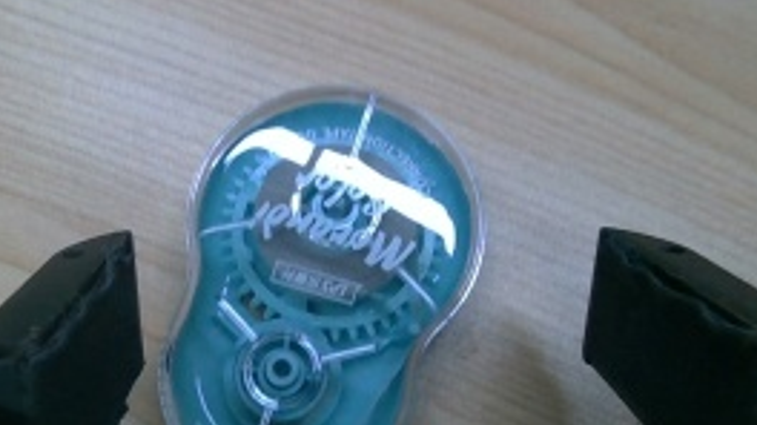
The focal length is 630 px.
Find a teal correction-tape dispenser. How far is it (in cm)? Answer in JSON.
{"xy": [322, 323], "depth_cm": 10.5}
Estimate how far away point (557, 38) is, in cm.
14.0
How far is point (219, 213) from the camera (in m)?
0.11
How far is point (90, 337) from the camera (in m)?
0.07
